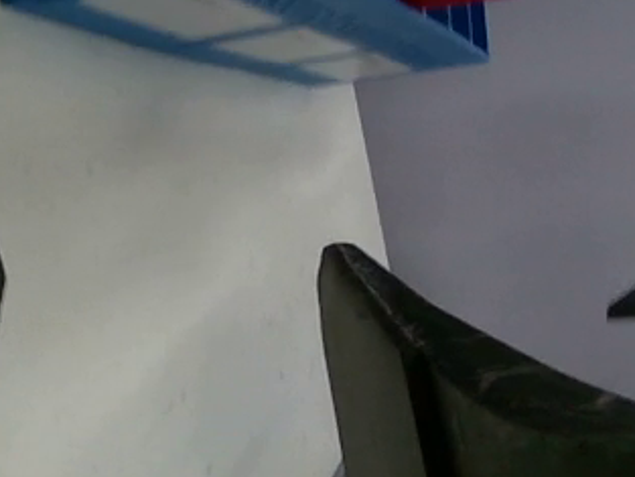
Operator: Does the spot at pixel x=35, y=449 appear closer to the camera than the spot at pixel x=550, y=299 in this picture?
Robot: yes
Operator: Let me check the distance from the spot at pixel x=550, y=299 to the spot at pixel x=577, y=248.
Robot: about 5.6 centimeters
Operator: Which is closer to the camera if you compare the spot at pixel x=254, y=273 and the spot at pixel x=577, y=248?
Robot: the spot at pixel x=254, y=273
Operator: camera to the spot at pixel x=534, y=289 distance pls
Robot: about 77.4 centimeters
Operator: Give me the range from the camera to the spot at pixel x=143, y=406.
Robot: about 37.8 centimeters
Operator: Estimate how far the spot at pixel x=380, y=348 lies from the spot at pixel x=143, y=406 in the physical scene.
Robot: about 29.3 centimeters
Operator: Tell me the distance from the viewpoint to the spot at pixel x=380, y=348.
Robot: about 10.8 centimeters
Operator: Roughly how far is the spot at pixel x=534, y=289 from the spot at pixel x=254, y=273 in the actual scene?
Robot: about 36.9 centimeters
